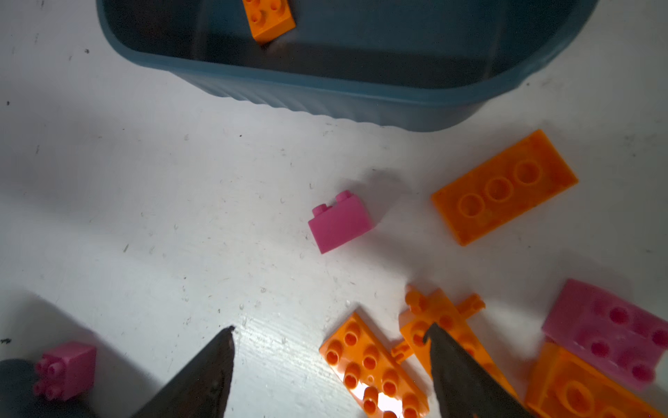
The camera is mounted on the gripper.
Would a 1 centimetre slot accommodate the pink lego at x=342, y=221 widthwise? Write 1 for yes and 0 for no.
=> 0
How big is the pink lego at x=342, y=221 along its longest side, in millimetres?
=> 32 millimetres
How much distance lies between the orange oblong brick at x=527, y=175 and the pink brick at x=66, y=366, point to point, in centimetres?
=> 35.3 centimetres
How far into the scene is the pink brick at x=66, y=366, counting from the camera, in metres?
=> 0.189 metres
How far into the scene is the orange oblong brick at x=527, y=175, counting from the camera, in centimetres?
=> 12.6 centimetres
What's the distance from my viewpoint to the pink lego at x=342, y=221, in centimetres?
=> 12.9 centimetres
